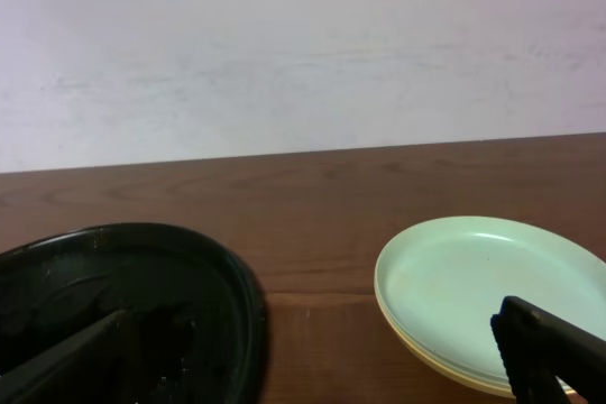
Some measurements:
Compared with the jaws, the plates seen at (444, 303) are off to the right.
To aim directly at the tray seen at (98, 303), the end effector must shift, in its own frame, down.
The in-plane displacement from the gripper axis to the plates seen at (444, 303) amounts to 113 mm right and 131 mm down.
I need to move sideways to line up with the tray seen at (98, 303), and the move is 198 mm left.
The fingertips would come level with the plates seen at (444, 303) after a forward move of 167 mm.
